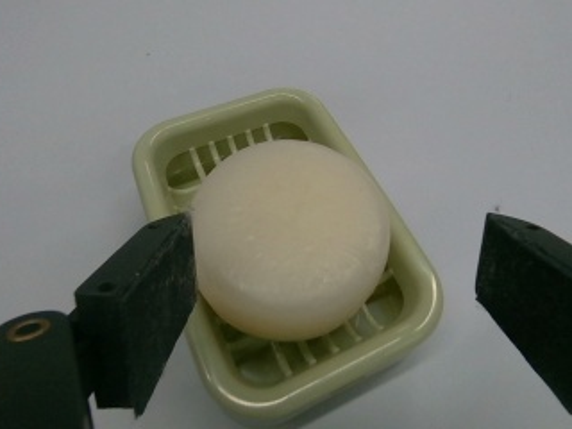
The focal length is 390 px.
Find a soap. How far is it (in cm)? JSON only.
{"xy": [290, 213], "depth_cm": 12.9}
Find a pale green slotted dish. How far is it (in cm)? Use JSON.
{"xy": [188, 143], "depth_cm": 16.6}
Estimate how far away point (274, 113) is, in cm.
17.4
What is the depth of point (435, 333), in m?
0.154
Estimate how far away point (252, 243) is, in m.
0.123
